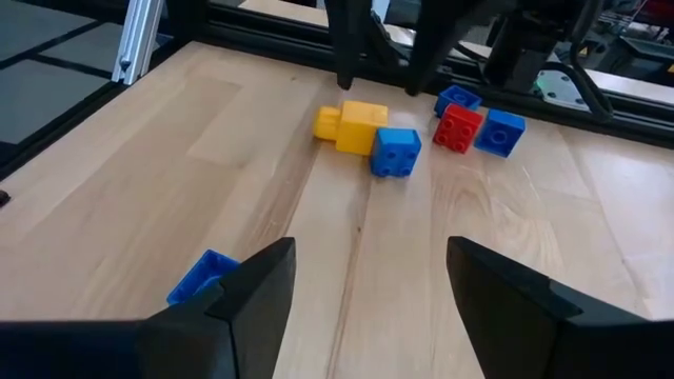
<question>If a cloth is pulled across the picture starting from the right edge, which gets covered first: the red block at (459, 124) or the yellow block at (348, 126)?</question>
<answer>the red block</answer>
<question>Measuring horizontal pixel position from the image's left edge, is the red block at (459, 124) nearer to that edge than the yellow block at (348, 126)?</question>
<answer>no</answer>
